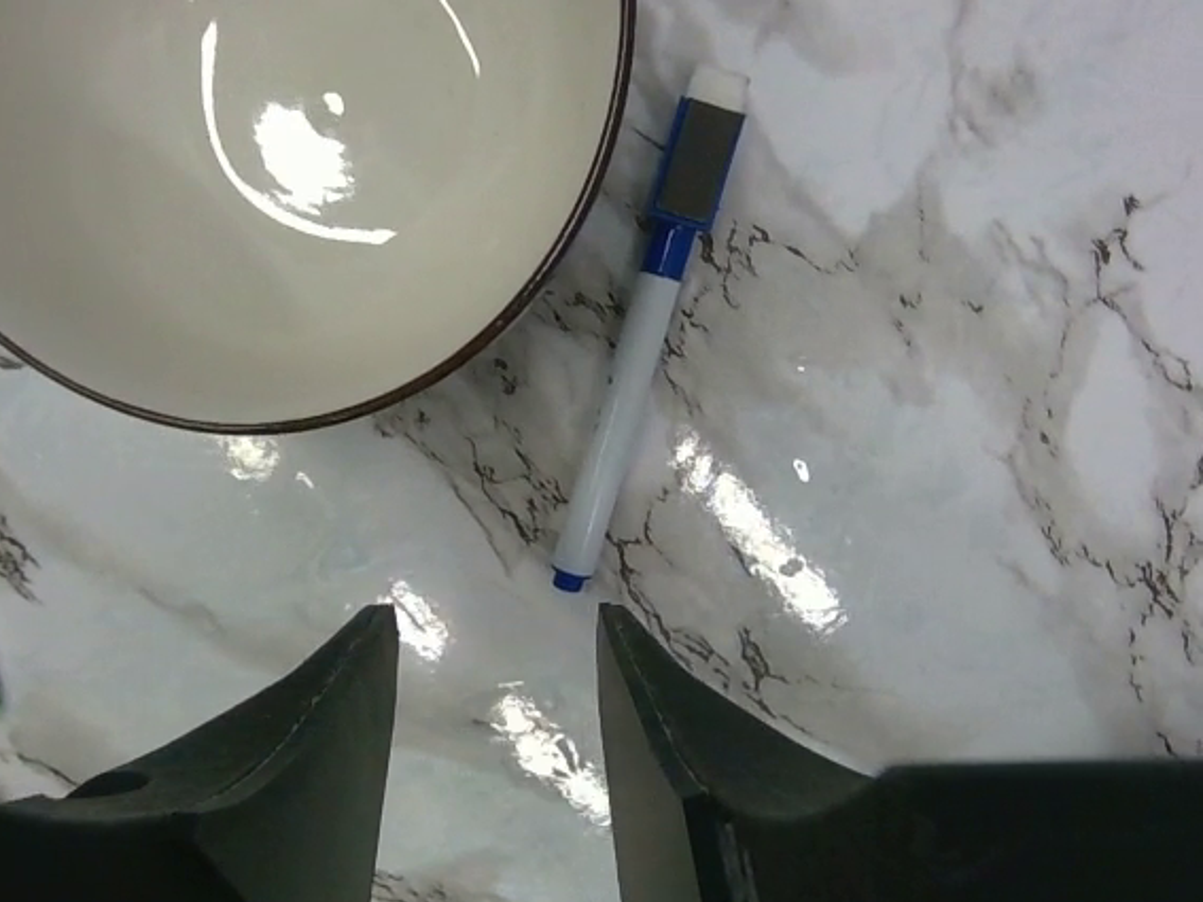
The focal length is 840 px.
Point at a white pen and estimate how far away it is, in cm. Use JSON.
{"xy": [709, 117], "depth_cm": 15.8}
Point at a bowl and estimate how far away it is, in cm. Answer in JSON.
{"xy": [230, 213], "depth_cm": 17.2}
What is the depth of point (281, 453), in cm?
19.3
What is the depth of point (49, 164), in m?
0.144
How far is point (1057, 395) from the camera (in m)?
0.179
